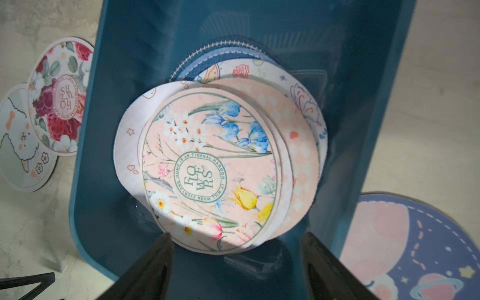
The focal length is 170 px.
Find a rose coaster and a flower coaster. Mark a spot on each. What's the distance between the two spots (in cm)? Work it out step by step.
Rose coaster: at (59, 76), depth ≈ 28.2 cm
Flower coaster: at (212, 170), depth ≈ 19.2 cm
Offset across the image ≈ 30.3 cm
Depth offset = 28.2 − 19.2 = 9.0 cm
Straight-line distance = √(offset across the image² + depth offset²) = √(30.3² + 9.0²) = 31.6 cm
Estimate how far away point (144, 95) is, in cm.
21.3
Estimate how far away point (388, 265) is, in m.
0.172
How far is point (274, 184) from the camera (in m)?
0.176
